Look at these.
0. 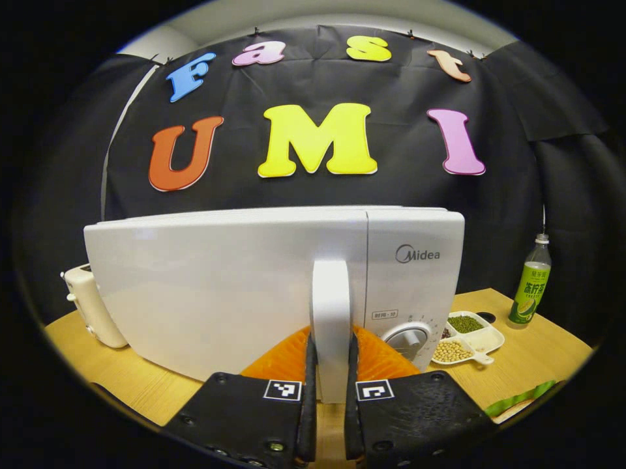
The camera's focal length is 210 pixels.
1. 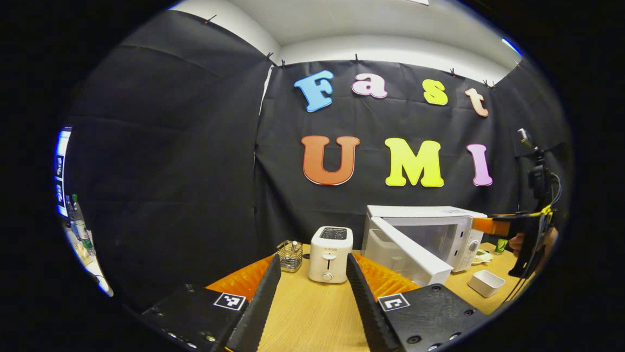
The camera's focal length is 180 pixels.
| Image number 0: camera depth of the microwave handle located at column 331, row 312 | 102 millimeters |
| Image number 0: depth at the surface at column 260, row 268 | 129 millimeters |
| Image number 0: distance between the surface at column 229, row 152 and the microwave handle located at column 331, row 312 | 634 millimeters |
